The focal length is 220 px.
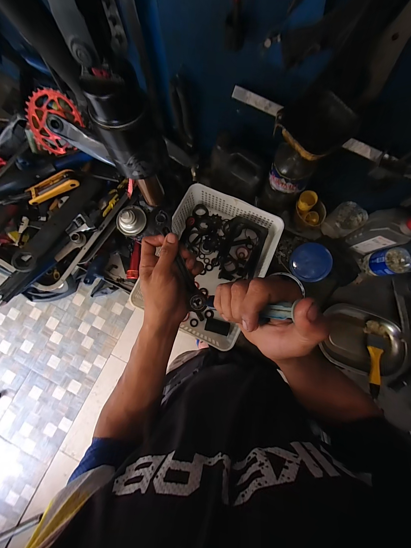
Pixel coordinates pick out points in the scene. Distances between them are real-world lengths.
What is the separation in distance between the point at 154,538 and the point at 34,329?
1.700 meters

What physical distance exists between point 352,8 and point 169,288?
1.239ft

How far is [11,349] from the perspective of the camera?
143.8 cm

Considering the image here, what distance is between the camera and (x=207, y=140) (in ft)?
1.818

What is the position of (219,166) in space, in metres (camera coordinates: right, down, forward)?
(0.031, -0.246, 0.494)

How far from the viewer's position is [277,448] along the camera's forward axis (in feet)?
0.768

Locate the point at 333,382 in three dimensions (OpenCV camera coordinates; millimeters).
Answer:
(181, 153, 308)

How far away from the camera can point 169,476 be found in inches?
8.38

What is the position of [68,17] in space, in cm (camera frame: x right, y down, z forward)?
(-8.3, -15.6, 13.1)

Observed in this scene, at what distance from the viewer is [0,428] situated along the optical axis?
1.352 m

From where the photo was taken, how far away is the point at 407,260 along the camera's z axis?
0.481 m

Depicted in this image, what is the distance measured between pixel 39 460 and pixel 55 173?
1686 mm

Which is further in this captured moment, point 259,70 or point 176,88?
point 176,88

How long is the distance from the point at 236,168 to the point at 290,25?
0.217m

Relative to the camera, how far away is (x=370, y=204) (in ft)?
1.578

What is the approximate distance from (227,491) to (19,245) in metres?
0.619

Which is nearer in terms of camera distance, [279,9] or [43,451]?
[279,9]

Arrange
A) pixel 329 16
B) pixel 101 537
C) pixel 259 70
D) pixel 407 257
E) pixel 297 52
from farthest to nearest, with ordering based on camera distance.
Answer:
pixel 407 257, pixel 259 70, pixel 297 52, pixel 329 16, pixel 101 537

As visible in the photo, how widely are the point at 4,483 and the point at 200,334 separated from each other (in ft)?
5.871

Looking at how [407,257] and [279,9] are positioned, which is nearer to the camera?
[279,9]

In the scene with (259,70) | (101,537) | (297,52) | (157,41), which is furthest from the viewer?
(157,41)

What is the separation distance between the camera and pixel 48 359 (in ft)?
4.668

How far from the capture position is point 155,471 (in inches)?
8.85
